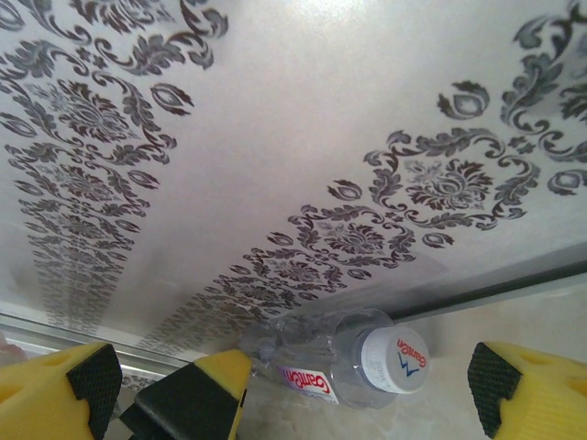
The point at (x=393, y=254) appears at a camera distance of 0.193 meters.
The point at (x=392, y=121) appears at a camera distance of 0.120 meters.
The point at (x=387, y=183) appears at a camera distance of 0.147 meters.
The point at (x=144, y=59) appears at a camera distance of 0.116 meters.
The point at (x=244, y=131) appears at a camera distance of 0.136 meters.
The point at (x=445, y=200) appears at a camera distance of 0.148 meters.
